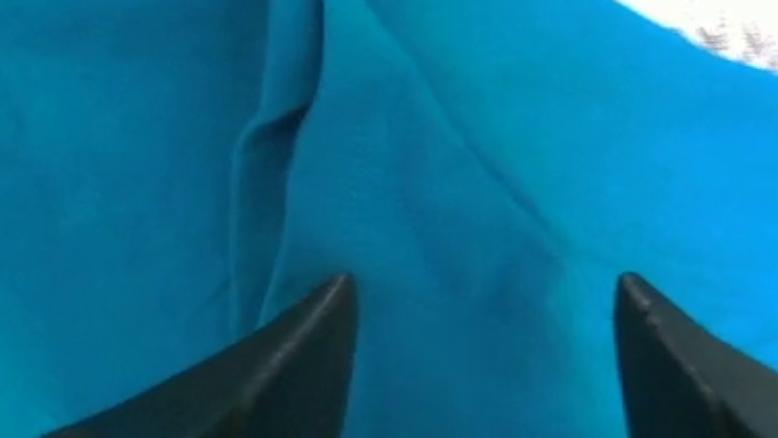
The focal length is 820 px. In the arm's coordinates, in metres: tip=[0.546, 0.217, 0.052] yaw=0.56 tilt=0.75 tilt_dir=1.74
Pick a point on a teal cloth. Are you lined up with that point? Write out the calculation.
Teal cloth: at (169, 71)
Spot straight below the gripper: (447, 257)
Offset right in the image ≈ -0.052 m
Offset up in the image ≈ 0.040 m
Image right, in the arm's axes = (cos(yaw), sin(yaw)) = (cos(0.56), sin(0.56)) = (0.847, 0.531)
Image up, in the arm's axes = (-sin(yaw), cos(yaw)) = (-0.531, 0.847)
Move = offset right × image right + offset up × image up = -0.052 × (0.847, 0.531) + 0.040 × (-0.531, 0.847) = (-0.065, 0.006) m
Target = tip + move = (0.546, 0.217) + (-0.065, 0.006) = (0.481, 0.223) m
Length of the move = √((-0.065)² + 0.006²) = 0.065 m
Lined up (within 0.02 m)? 0.065 ≥ 0.02, so no
